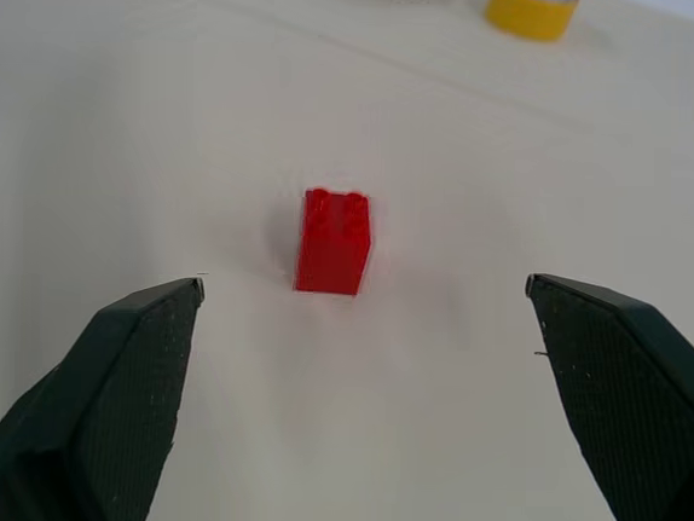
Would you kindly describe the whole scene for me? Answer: A small block with studs on it, like a toy building brick, sits on a pale, smooth surface. Two dark gripper fingers with ridged inner faces reach in from the lower left and lower right. Part of a rounded object is visible at the top edge, towards the right.
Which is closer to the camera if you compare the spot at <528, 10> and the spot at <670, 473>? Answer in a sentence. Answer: Between the spot at <528, 10> and the spot at <670, 473>, the one that comes first in depth is the spot at <670, 473>.
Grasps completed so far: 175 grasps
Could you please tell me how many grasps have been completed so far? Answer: So far, 175 grasps have been completed.
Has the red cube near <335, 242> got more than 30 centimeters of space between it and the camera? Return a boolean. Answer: false
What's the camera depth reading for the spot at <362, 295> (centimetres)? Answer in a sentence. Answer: By my estimate, the spot at <362, 295> is 22 centimeters from the camera.
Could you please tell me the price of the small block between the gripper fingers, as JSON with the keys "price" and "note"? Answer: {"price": null, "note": "The price can't be told from the photo."}
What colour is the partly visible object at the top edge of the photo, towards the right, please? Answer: Mostly yellow.
